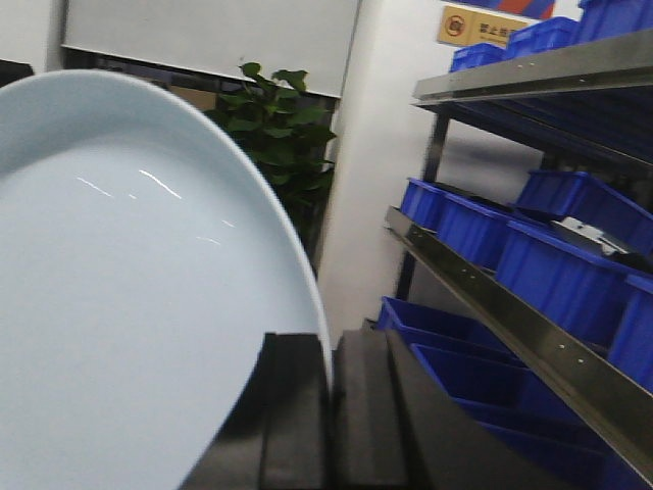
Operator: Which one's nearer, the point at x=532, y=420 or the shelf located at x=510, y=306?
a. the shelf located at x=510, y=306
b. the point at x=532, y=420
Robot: a. the shelf located at x=510, y=306
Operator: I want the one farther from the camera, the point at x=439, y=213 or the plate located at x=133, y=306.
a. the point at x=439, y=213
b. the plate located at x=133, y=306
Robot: a. the point at x=439, y=213
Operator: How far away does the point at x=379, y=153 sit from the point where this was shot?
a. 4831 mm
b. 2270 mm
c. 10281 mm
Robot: b. 2270 mm
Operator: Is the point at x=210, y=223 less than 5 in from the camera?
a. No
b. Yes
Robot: a. No
